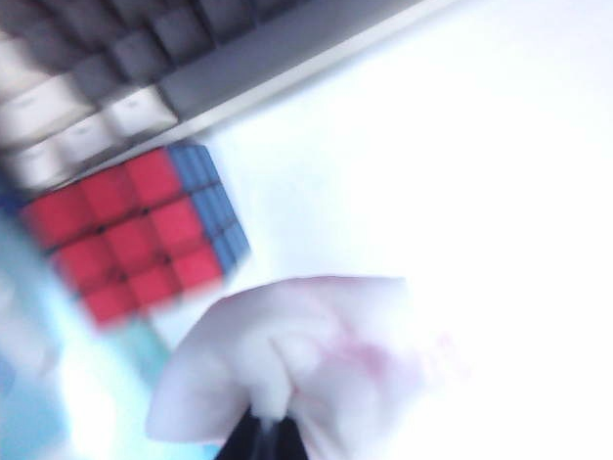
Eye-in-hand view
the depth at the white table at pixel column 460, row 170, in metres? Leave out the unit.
0.204

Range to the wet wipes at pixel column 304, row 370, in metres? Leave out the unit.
0.094

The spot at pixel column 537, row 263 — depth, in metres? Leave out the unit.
0.215

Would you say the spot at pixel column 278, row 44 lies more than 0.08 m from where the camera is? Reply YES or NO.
YES

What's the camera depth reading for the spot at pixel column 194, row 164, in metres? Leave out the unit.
0.179

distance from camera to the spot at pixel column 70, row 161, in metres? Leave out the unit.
0.173

